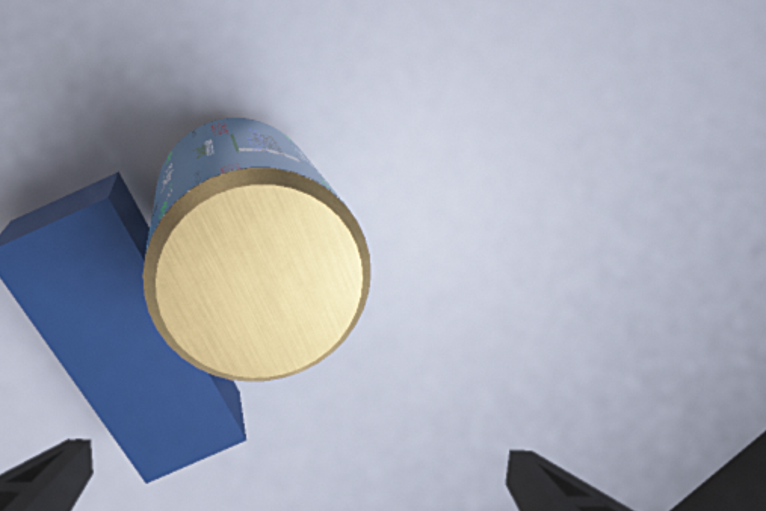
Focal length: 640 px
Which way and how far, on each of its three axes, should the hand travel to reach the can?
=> 1.6 centimetres to the left; 3.1 centimetres up; 7.8 centimetres forward.
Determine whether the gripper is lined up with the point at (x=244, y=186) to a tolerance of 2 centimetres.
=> No.
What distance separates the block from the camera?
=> 27.0 centimetres.
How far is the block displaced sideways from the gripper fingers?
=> 8.1 centimetres to the left.
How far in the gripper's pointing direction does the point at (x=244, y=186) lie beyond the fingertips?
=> 7.4 centimetres.
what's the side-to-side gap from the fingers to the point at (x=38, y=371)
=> 13.5 centimetres to the left.
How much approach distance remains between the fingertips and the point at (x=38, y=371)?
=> 18.7 centimetres.
